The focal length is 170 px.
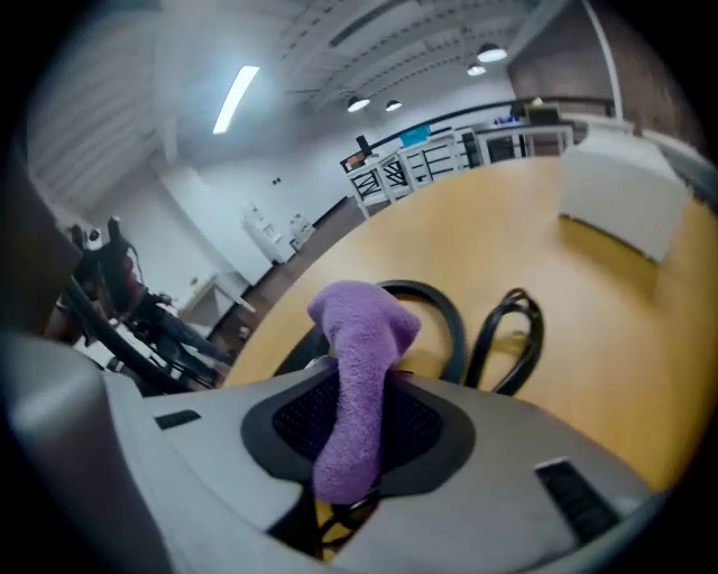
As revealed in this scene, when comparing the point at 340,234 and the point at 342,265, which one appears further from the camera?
the point at 340,234

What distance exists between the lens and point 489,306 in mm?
122

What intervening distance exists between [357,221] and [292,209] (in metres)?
1.608

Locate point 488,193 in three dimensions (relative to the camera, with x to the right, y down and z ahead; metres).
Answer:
(0.233, -0.163, 0.242)

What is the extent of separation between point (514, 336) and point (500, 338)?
0.035 ft

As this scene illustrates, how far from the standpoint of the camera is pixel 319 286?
0.267 metres

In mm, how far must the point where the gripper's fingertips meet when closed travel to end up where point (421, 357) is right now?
56

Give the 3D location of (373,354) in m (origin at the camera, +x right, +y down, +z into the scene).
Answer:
(0.006, 0.037, 0.083)

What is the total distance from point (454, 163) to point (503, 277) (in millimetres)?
1892

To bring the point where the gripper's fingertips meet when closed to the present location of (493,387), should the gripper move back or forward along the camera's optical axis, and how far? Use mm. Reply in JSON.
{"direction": "back", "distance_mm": 25}

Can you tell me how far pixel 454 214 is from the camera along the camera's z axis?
0.242 metres

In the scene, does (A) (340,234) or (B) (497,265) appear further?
(A) (340,234)

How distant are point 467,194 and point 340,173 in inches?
194.93

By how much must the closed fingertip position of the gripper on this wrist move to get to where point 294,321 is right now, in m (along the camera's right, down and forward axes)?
(-0.089, 0.003, 0.127)

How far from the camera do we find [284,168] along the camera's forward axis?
3054 millimetres

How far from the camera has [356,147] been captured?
179.53 inches

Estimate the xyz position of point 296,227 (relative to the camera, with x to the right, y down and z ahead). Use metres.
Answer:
(-1.294, -1.136, 3.218)

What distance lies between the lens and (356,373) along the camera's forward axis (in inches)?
3.18

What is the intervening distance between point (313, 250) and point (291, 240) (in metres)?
0.856

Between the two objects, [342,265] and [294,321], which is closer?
[294,321]

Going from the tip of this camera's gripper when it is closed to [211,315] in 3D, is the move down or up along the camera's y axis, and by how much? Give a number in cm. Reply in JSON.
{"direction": "down", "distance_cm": 50.9}

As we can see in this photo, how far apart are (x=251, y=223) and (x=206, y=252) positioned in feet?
2.953

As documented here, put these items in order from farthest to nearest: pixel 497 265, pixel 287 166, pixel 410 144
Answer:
pixel 287 166 > pixel 410 144 > pixel 497 265

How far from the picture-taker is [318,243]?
287.4cm

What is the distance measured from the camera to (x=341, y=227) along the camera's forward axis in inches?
116.40

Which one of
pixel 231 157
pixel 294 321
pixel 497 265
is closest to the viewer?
pixel 497 265

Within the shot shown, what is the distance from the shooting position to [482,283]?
0.140 meters
